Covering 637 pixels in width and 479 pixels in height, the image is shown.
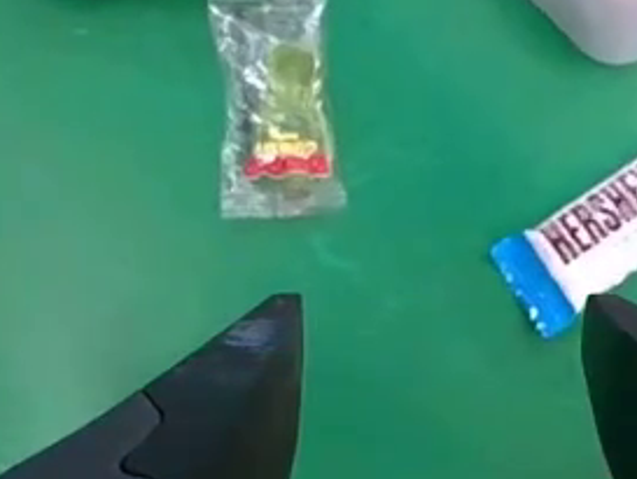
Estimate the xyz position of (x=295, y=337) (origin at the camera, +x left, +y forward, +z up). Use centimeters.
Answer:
(0.3, 9.6, -1.2)

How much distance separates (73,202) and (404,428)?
12.0 cm

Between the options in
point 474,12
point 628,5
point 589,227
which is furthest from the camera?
point 474,12

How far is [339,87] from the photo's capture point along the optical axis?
0.813ft

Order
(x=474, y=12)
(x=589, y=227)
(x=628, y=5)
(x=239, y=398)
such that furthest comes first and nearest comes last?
(x=474, y=12) > (x=589, y=227) > (x=628, y=5) > (x=239, y=398)

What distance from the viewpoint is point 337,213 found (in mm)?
238

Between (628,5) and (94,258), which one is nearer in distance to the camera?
(628,5)

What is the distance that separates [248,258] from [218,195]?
0.02m

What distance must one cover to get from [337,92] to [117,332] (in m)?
0.10

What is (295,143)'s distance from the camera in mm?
235

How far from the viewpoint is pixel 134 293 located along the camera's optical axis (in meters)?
0.23

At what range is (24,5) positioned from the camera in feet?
0.82

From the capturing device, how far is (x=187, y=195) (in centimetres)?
23.8

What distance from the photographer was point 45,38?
0.25 m

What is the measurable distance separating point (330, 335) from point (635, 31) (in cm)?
13.0

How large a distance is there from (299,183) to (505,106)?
0.242 ft

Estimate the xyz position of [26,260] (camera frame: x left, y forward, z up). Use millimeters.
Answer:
(85, 233, -6)

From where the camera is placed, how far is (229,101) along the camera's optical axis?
0.800 feet

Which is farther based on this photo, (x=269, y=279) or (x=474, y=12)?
(x=474, y=12)

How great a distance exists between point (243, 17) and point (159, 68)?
0.03 metres

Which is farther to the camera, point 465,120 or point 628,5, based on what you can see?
point 465,120

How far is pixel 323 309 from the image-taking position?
0.23 meters

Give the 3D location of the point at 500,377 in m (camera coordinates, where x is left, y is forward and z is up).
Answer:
(-0.056, 0.229, -0.042)
